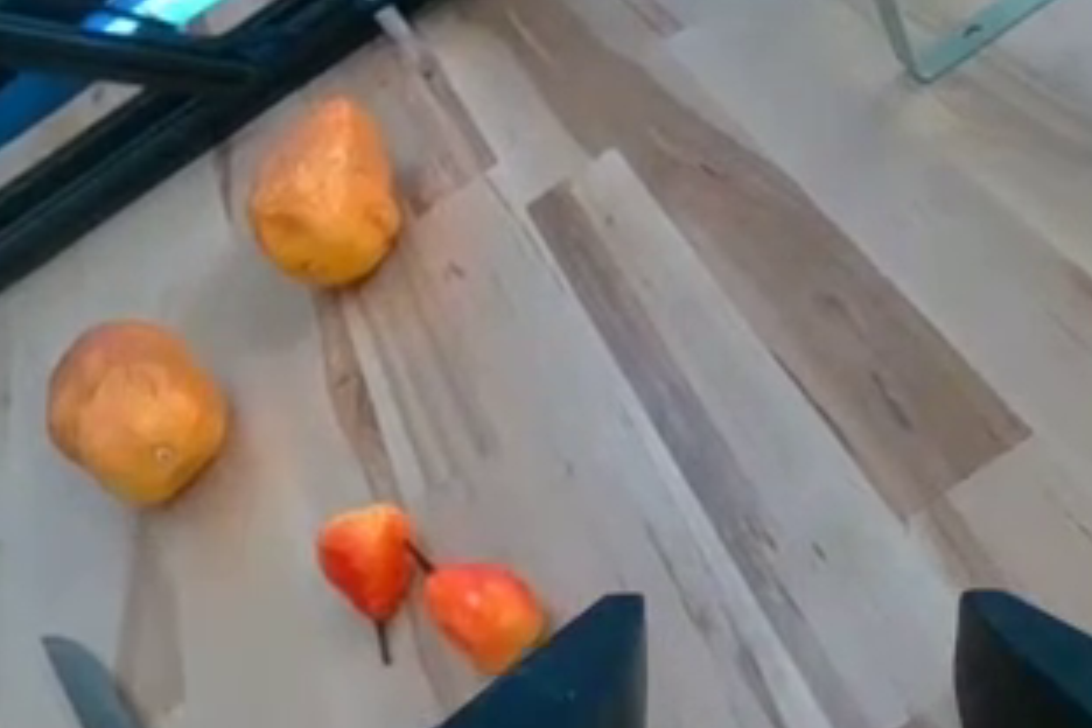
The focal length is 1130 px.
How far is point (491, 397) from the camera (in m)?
0.405
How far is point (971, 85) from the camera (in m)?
0.399
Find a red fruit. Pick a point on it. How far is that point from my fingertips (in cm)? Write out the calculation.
Where the fingertips would meet: at (822, 632), depth ≈ 10.9 cm
Red fruit: at (365, 540), depth ≈ 35.4 cm
Forward = object depth - fingertip depth = 35.4 - 10.9 = 24.5 cm
Right of the fingertips ≈ -11.9 cm
Down from the fingertips ≈ 1.3 cm
Straight-line distance = √(forward² + right² + down²) = √(24.5² + (-11.9)² + 1.3²) = 27.3 cm
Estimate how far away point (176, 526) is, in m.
0.435
